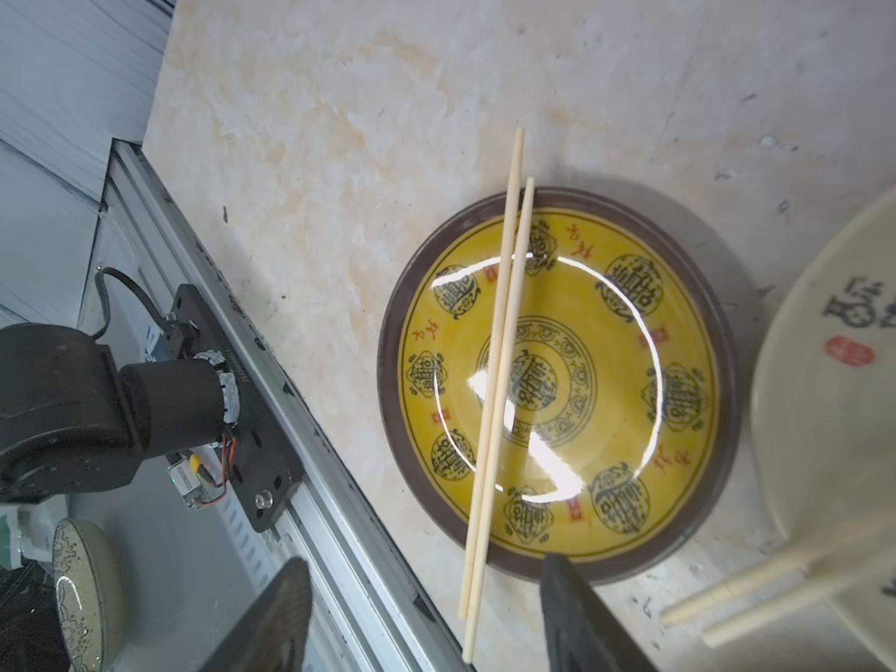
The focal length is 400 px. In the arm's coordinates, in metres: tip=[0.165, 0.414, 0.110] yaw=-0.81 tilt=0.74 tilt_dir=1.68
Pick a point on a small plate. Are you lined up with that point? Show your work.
Small plate: pixel (621, 436)
Going straight down, the gripper lands at: (563, 455)
Error right in the picture ≈ 0.023 m
Error up in the picture ≈ 0.011 m
Picture right, in the arm's axes = (cos(yaw), sin(yaw)) = (cos(-0.81), sin(-0.81)) = (0.689, -0.724)
Picture up, in the arm's axes = (-sin(yaw), cos(yaw)) = (0.724, 0.689)
Move = error right × picture right + error up × picture up = 0.023 × (0.689, -0.724) + 0.011 × (0.724, 0.689) = (0.024, -0.009) m
Target = tip + move = (0.165, 0.414) + (0.024, -0.009) = (0.189, 0.405) m
Length of the move = √(0.024² + (-0.009)²) = 0.026 m
Lined up (within 0.02 m)? 0.026 ≥ 0.02, so no
